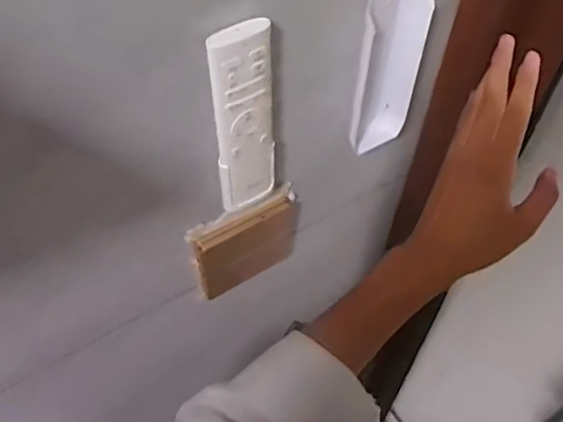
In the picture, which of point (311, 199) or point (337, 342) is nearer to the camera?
point (337, 342)

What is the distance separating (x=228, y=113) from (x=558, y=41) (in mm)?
248

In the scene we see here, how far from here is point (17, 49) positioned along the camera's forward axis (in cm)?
24.9

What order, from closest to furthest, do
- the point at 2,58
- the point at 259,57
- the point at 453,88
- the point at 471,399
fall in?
the point at 2,58, the point at 259,57, the point at 453,88, the point at 471,399

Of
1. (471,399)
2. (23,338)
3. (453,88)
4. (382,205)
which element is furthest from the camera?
(471,399)

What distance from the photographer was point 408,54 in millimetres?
407

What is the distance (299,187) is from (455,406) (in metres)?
0.635

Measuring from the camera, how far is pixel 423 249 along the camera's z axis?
16.54 inches

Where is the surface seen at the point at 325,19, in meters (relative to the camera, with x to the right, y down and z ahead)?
(0.027, -0.116, 0.347)

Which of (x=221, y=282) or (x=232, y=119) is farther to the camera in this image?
(x=221, y=282)

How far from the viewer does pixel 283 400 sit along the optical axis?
16.22 inches

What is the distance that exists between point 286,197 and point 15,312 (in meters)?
0.219

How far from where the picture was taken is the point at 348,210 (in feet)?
1.844

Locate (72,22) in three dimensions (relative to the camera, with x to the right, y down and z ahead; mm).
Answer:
(-95, -85, 259)

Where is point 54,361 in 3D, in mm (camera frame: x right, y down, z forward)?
(-175, 116, 441)

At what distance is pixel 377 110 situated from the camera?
1.488 ft

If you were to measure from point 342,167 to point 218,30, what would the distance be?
0.218 meters

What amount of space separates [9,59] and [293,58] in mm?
170

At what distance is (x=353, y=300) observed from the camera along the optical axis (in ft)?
1.405

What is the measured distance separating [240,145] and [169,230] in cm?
9.2

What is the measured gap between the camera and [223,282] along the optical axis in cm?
50.9

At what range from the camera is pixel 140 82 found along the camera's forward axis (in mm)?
308

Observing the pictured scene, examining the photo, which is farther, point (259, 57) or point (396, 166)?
point (396, 166)
